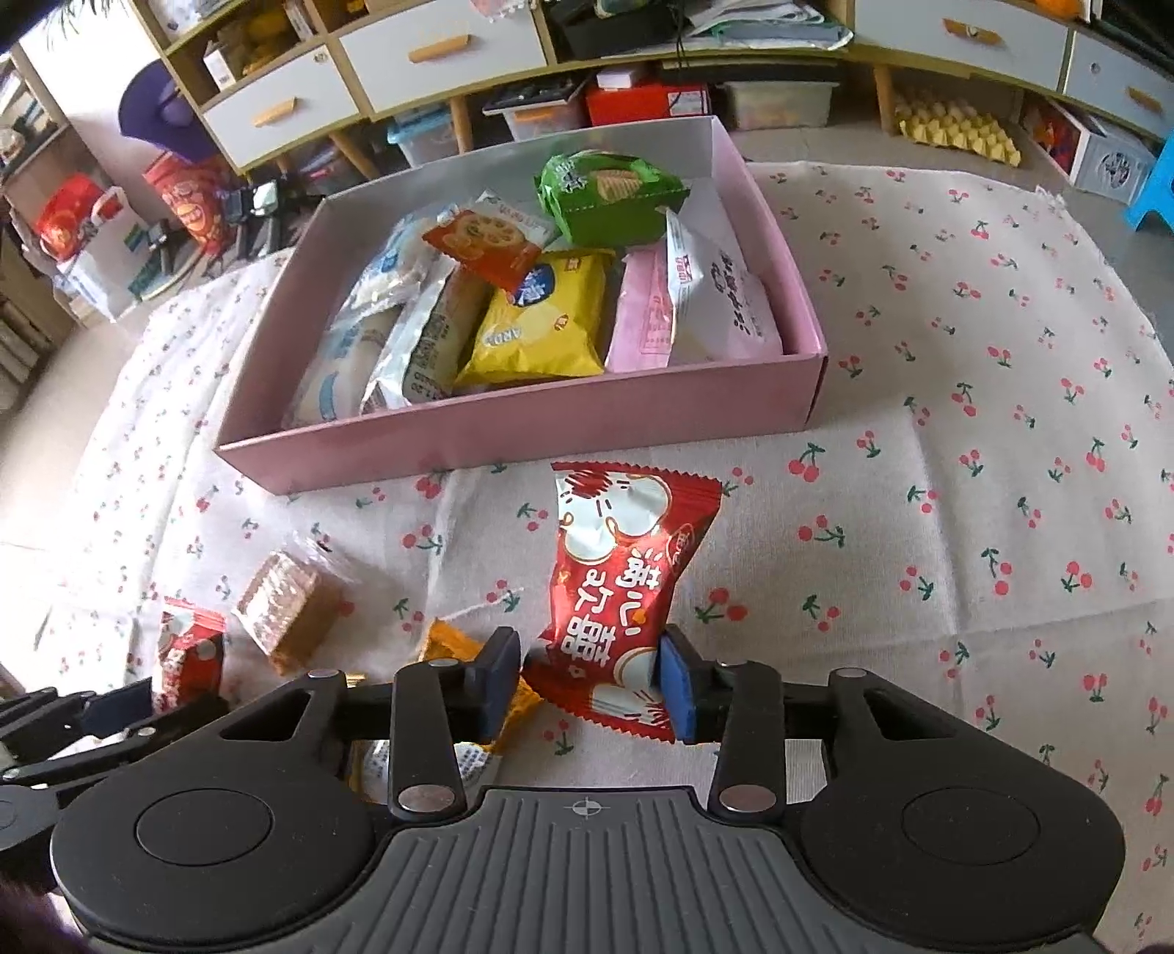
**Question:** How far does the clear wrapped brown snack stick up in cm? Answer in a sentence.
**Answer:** As it sits, the clear wrapped brown snack is 2.2cm tall.

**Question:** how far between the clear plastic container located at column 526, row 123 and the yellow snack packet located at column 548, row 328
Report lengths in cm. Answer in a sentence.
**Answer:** As the crow flies, the clear plastic container located at column 526, row 123 to the yellow snack packet located at column 548, row 328 is 96.0cm.

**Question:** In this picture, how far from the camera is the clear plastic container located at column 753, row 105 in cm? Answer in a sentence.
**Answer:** Measured from the camera, the clear plastic container located at column 753, row 105 is 79.6cm away.

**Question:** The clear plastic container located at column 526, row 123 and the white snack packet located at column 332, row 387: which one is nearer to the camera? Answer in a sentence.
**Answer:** Of the two, the clear plastic container located at column 526, row 123 and the white snack packet located at column 332, row 387, the one nearest the camera is the white snack packet.

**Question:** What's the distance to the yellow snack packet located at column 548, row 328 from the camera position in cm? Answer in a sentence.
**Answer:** Along the camera's viewing axis, the yellow snack packet located at column 548, row 328 is 21.0cm out.

